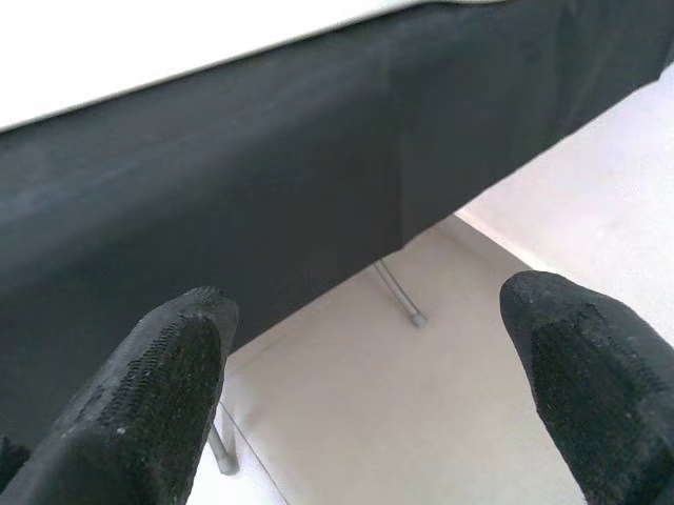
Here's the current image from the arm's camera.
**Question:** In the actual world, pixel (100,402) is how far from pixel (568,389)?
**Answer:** ~7.5 cm.

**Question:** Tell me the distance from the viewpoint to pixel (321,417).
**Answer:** ~81.6 cm.

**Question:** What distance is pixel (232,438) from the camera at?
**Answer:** ~81.2 cm.

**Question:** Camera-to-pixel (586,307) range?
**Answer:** ~7.4 cm.

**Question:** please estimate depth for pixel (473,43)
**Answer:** ~24.8 cm.

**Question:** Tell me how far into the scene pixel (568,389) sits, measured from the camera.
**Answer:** ~7.4 cm.

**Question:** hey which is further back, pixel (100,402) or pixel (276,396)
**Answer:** Pixel (276,396).

